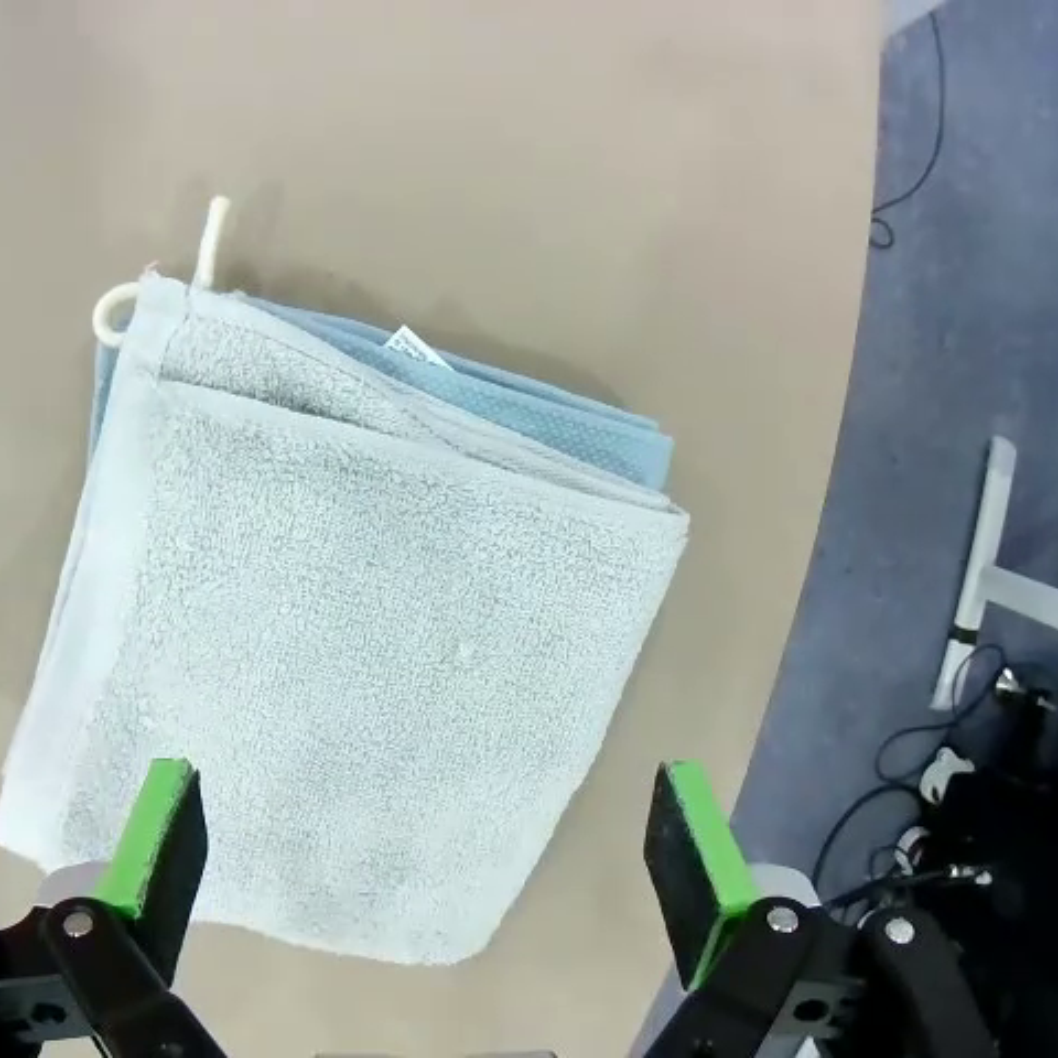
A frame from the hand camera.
How far is the light blue towel at pixel [574, 424] to the cream towel at pixel [364, 662]? -> 9.3 cm
Width across the cream towel at pixel [364, 662], please. -> 17.5 cm
